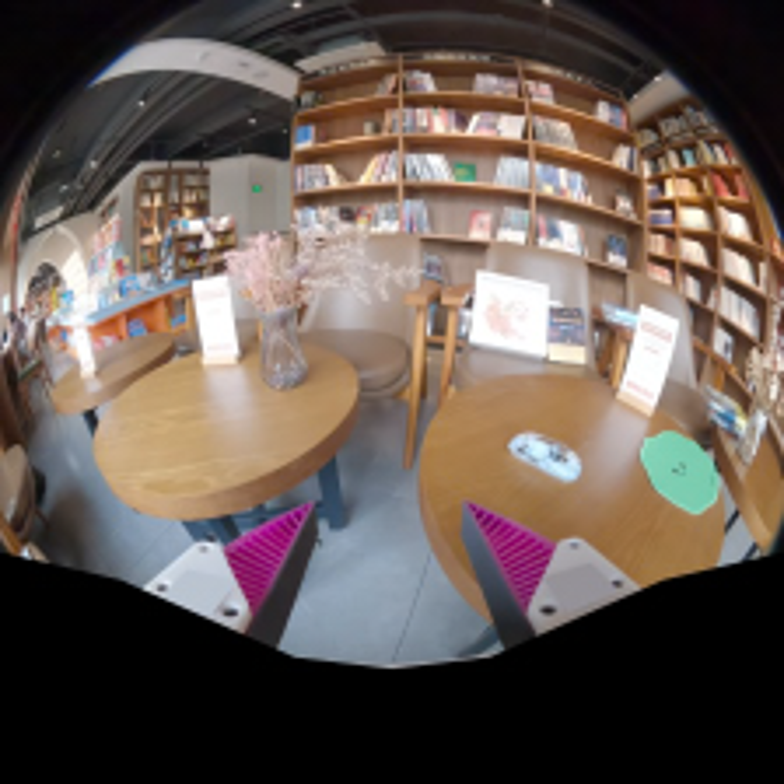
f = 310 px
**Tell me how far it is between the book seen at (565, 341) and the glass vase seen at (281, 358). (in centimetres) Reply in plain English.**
approx 95 cm

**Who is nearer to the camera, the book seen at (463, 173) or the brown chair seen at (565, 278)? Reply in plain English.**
The brown chair is the nearer one.

